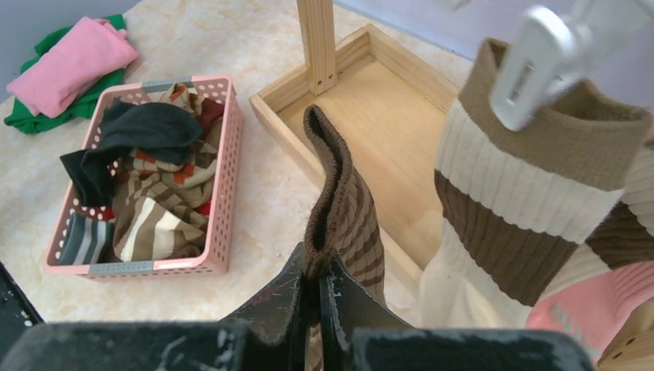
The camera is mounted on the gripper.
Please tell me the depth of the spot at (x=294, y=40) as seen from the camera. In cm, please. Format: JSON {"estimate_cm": 70.8}
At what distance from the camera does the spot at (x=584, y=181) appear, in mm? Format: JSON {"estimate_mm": 141}
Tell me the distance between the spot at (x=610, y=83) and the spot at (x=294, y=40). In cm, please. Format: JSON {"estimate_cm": 50.3}
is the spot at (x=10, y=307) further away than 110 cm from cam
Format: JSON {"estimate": false}
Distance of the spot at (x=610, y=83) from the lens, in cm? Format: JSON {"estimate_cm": 51.8}
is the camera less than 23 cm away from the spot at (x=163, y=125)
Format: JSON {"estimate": false}
